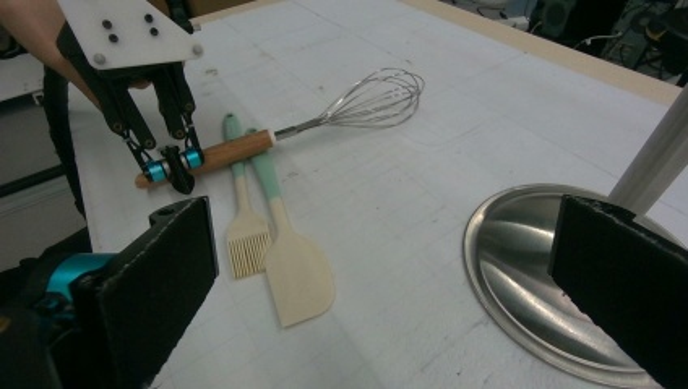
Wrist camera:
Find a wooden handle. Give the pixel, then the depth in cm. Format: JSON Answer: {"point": [236, 151], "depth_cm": 30.5}
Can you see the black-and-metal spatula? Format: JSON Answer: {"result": false}
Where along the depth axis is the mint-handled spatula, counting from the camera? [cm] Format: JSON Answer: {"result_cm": 24.4}
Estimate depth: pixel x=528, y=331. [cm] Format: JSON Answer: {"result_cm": 20.0}
